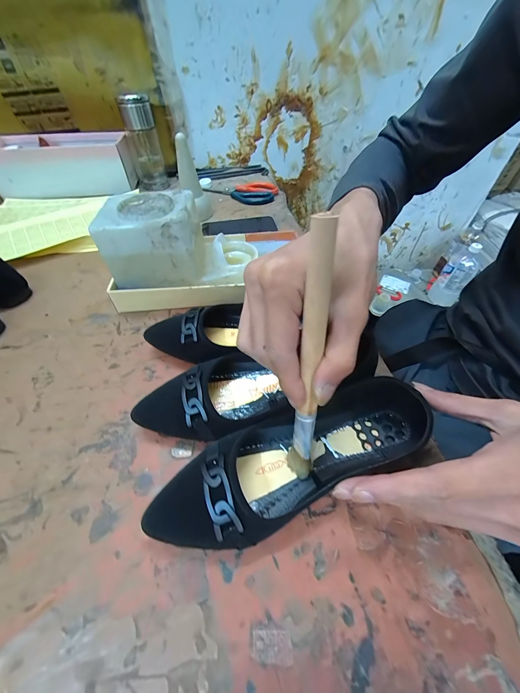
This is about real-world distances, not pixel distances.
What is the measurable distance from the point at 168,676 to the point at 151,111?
2.851ft

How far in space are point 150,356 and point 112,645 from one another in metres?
0.244

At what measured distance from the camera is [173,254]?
327 millimetres

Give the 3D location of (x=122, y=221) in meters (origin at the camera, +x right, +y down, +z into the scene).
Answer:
(-0.162, -0.147, 0.308)

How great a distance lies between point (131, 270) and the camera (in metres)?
0.343

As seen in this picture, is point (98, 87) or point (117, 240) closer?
point (117, 240)

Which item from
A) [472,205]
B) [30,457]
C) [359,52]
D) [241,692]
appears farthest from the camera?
[472,205]

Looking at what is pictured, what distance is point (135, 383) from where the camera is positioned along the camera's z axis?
302mm

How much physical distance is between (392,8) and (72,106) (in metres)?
0.730

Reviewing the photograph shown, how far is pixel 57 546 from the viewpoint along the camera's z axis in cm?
20.6

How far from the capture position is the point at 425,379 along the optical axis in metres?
0.358

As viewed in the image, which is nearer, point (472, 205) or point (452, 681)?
point (452, 681)

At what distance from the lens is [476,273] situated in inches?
33.08

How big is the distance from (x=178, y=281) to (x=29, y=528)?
290 mm

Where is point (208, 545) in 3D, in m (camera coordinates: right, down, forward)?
(-0.037, 0.143, 0.189)

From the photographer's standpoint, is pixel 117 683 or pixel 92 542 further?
pixel 92 542

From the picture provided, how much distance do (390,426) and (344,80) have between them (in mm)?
826

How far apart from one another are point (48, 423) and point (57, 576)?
0.138 metres

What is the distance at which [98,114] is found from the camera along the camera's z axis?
640 millimetres

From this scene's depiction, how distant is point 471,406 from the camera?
194mm

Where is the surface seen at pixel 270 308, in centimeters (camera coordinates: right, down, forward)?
(0.6, -2.3, 15.7)

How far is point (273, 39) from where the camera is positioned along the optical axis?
0.576 m

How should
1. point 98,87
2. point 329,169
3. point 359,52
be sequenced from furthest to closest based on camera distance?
point 329,169 > point 359,52 > point 98,87
